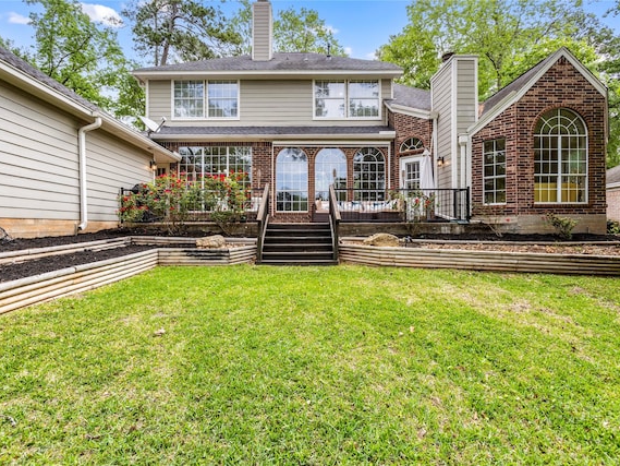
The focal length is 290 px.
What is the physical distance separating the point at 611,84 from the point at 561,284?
18730mm

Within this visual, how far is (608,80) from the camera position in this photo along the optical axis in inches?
644

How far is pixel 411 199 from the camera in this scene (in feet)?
25.8

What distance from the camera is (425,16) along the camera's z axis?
18591 mm

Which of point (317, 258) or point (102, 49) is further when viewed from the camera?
point (102, 49)

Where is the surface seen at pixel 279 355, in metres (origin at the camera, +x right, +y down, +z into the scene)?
(-0.25, 0.99, 2.32)

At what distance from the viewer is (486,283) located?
4.63 m

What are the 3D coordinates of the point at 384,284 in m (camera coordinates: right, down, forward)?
(1.14, 0.79, 4.50)

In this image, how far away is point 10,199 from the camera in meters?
4.72

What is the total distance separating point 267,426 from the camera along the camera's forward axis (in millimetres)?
1623

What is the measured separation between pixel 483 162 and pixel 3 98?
1061cm

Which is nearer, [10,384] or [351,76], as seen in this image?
[10,384]

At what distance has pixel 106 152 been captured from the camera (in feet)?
23.6

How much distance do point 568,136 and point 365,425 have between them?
9.56 meters

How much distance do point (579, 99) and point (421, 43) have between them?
45.0 ft

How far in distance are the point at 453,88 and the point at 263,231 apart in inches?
287

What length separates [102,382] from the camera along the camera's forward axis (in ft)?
6.27

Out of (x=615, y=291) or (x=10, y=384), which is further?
(x=615, y=291)

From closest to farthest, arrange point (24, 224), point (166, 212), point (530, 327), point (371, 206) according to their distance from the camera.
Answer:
1. point (530, 327)
2. point (24, 224)
3. point (166, 212)
4. point (371, 206)

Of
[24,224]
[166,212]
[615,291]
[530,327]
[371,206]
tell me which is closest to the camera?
[530,327]

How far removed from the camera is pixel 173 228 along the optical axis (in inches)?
284

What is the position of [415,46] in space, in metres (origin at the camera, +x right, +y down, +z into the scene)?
(6.69, -11.88, 18.55)

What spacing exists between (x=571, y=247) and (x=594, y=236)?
158 centimetres
